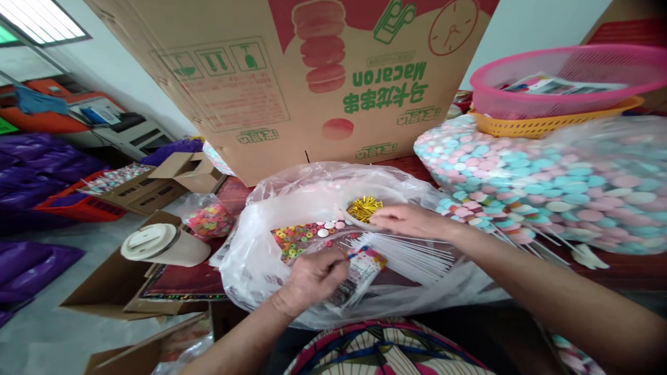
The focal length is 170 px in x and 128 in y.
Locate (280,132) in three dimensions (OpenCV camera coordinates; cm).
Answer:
(-14.7, -20.1, 45.4)

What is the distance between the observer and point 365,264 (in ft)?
1.142

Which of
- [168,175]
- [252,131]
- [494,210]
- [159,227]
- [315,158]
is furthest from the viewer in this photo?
[168,175]

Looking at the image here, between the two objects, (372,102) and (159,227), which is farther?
(372,102)

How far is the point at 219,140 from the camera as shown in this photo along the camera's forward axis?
43.1cm

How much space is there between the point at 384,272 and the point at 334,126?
1.626ft

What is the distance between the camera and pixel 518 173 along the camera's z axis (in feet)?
1.210

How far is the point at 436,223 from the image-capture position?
0.231 meters

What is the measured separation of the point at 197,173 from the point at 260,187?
1.274 m

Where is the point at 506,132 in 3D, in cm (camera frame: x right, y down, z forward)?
(41.5, -17.5, 43.0)

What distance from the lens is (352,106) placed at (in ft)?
1.472

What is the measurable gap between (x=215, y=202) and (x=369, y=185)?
0.428 metres

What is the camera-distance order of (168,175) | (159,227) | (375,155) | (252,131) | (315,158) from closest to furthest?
(159,227)
(252,131)
(315,158)
(375,155)
(168,175)

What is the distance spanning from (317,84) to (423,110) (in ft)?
1.092

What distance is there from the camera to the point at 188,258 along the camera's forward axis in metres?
0.349

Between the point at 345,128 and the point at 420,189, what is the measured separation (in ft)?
1.000

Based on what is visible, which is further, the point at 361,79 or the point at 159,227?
the point at 361,79

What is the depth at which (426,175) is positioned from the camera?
58.3 centimetres

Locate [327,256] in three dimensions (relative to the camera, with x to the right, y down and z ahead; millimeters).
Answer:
(-9, 134, 244)

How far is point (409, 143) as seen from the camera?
24.51 inches

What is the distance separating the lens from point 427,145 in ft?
1.706

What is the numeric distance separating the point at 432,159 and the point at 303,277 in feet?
1.648

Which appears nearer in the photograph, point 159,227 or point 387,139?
point 159,227
